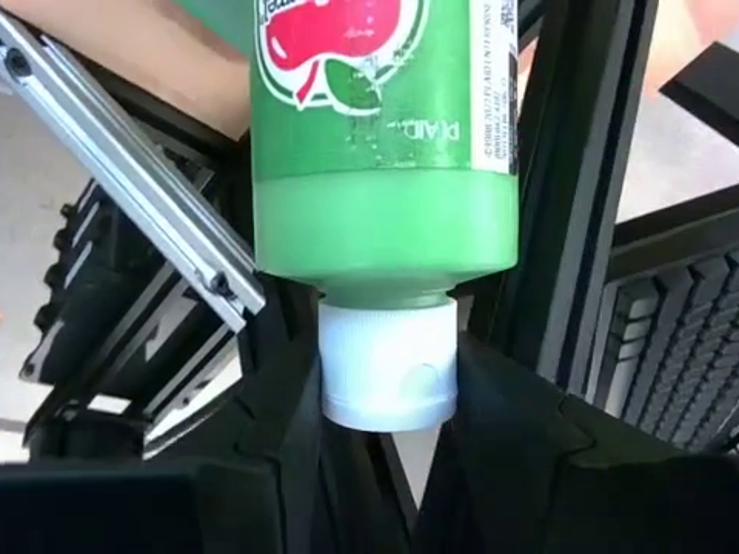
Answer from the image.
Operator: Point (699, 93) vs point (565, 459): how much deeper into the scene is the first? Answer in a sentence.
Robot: That's about 16.0 inches.
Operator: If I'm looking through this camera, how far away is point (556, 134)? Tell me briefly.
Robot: About 4.7 inches from the camera.
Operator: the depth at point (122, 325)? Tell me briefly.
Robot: Looks like 11.6 inches.
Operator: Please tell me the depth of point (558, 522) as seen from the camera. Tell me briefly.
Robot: Around 2.5 inches.
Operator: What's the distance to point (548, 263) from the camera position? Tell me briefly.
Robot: Roughly 4.3 inches from the viewpoint.
